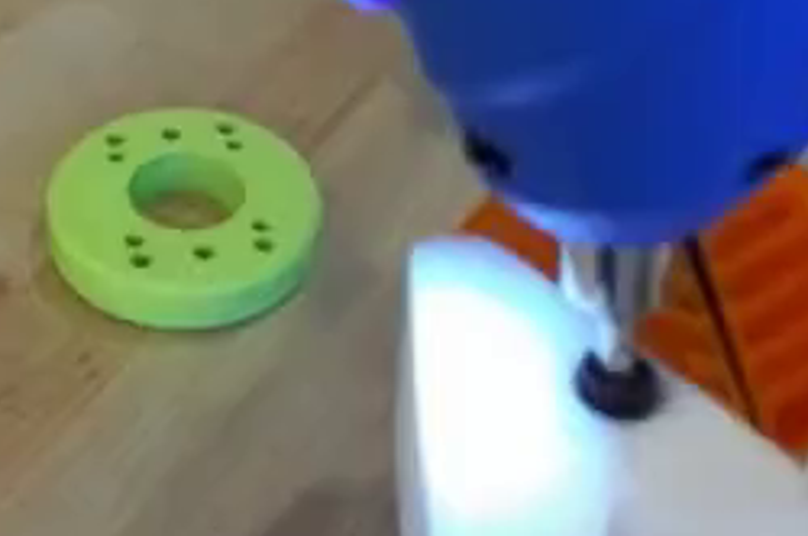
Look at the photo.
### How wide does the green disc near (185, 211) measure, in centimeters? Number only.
8.7

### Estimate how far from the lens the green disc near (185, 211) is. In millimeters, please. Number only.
399

